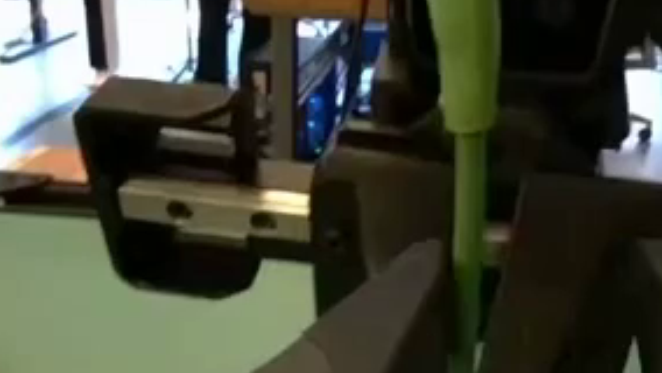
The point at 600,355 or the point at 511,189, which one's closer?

The point at 600,355.

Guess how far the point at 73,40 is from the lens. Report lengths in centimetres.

446.9 cm.

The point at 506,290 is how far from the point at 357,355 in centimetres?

5.7 cm.

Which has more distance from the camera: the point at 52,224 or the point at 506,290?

The point at 52,224.

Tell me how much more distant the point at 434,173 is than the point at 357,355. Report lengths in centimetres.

6.7 cm.

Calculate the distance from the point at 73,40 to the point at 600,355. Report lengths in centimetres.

465.1 cm.

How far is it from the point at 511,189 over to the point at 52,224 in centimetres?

52.5 cm.

